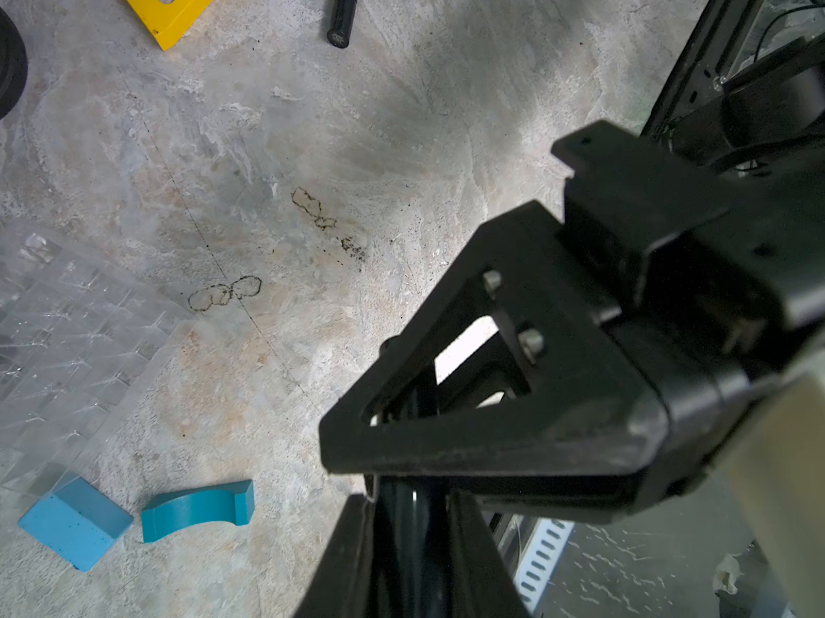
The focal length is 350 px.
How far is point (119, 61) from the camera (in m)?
0.286
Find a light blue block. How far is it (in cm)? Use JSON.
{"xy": [74, 520], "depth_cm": 25.0}
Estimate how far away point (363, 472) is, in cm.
9.5
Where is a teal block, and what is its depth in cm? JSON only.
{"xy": [174, 511], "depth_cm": 27.5}
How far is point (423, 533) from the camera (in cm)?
8.2
